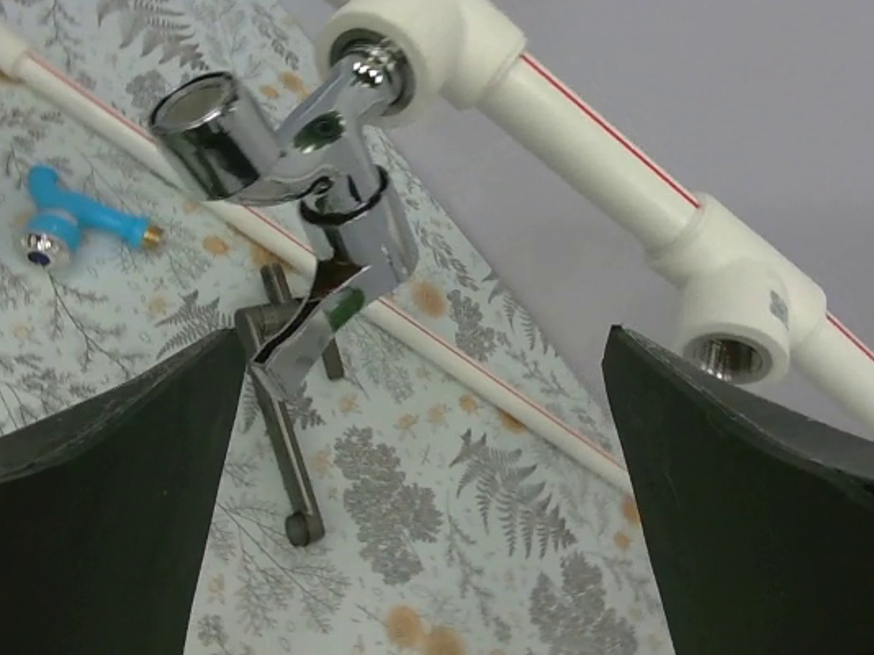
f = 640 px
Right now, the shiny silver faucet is 66 millimetres from the gripper tips.
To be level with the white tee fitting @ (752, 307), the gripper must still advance 41 millimetres.
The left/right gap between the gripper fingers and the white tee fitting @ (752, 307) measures 108 millimetres to the right.
